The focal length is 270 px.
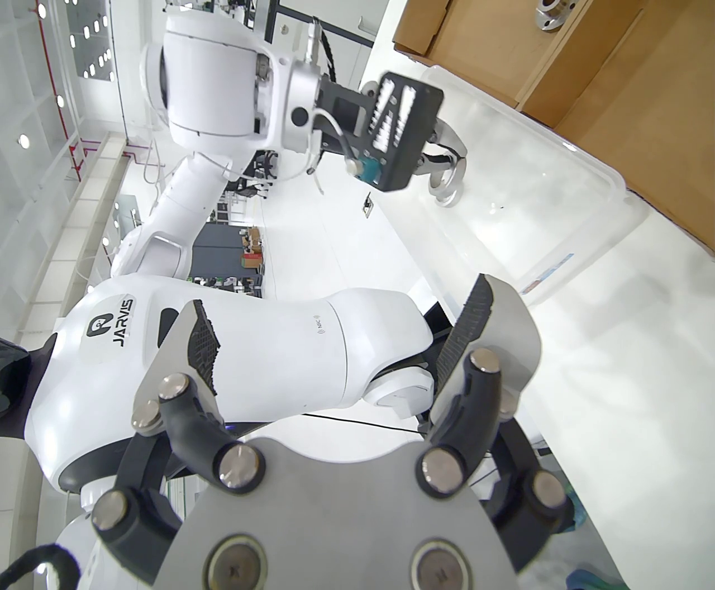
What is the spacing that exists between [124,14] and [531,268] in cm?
614.0

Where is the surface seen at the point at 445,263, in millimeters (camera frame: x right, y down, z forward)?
(162, -34, 421)

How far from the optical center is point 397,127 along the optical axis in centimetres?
16.3

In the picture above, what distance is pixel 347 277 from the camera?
223.0 cm

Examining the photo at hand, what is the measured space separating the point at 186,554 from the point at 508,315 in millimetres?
96

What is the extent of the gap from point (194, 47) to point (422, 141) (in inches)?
7.39

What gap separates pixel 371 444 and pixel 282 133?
196.3 cm

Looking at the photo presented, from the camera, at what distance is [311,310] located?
19.75 inches

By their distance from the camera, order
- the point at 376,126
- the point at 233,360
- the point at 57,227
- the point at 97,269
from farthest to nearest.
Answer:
the point at 97,269
the point at 57,227
the point at 233,360
the point at 376,126

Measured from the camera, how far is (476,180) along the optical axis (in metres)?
0.385

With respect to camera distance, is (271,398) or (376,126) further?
(271,398)

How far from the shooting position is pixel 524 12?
302mm

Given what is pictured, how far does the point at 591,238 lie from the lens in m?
0.259

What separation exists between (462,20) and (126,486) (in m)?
0.618

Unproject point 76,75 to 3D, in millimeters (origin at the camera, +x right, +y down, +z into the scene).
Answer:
(-4363, -3479, 4005)

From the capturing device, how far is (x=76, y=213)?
13.807 feet

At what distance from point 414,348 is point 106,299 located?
487 millimetres

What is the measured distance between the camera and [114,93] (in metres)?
4.339

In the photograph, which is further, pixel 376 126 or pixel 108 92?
pixel 108 92

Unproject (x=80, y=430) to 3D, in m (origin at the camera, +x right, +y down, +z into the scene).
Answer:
(-0.293, 0.163, 0.285)

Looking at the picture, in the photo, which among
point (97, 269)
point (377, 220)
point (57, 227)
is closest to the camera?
point (377, 220)

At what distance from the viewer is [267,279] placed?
419.6 cm

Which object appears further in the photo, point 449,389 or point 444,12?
point 444,12
